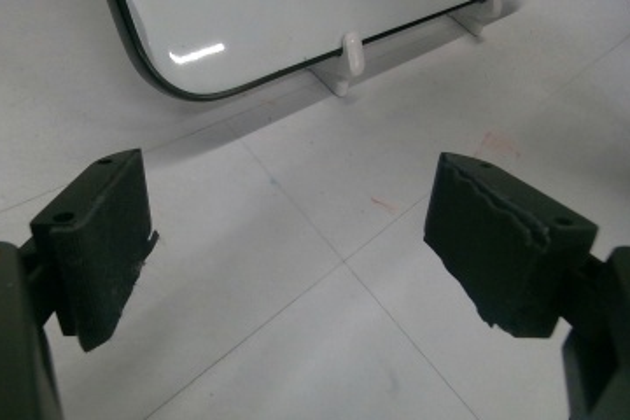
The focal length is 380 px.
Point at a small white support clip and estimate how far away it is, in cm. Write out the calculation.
Pixel: (338, 69)
Edge pixels: (324, 83), (363, 48)
Size in the image = sqrt((363 - 324)^2 + (83 - 48)^2) = 52 px
True size: about 3.0 cm
Distance from the camera = focal length * true size / size in the image = 380 * 3.0 / 52 = 21.9 cm
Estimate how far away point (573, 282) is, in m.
0.072
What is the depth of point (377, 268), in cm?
17.4
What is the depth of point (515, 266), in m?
0.076
